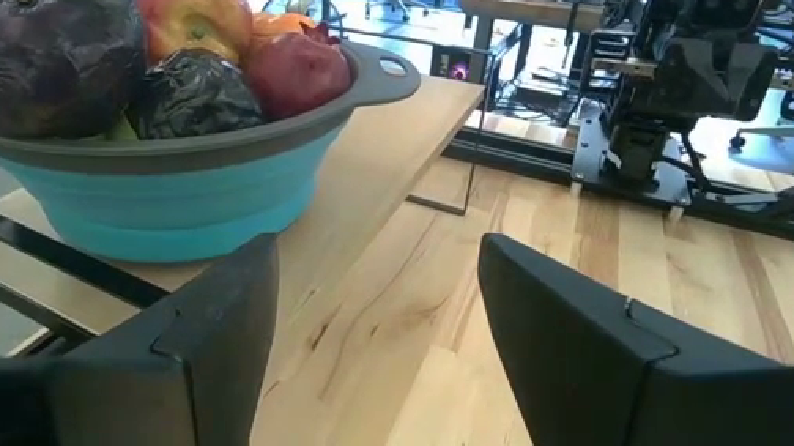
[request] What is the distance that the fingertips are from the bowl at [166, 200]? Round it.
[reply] 12 cm
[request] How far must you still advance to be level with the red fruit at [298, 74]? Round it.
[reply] 12 cm
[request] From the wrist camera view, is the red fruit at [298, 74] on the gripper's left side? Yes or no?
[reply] Yes
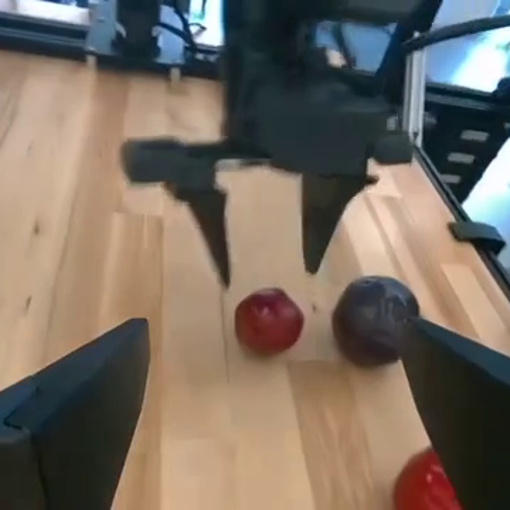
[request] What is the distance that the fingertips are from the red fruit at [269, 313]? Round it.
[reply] 20 cm
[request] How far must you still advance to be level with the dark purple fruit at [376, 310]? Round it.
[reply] 18 cm
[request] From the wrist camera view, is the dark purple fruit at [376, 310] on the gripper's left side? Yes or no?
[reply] No
